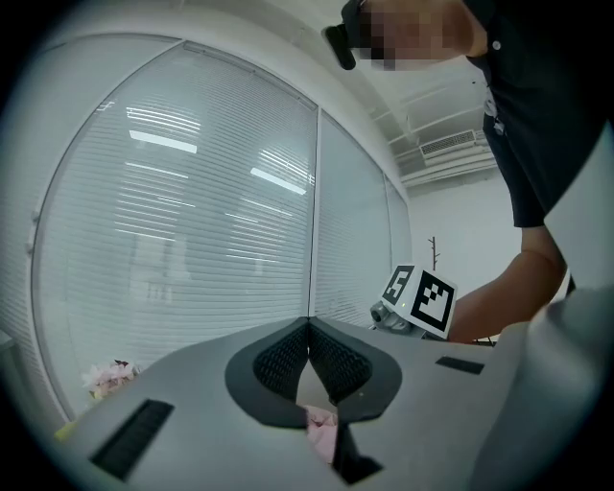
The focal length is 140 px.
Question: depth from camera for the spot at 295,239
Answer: About 0.63 m.

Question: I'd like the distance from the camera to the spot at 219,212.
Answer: About 0.44 m.

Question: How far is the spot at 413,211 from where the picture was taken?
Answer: About 2.24 m.

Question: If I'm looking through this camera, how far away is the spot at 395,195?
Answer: About 1.77 m.

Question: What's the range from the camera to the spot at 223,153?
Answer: About 0.45 m.

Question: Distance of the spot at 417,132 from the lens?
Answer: About 1.73 m.

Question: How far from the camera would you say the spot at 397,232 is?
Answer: About 1.59 m.

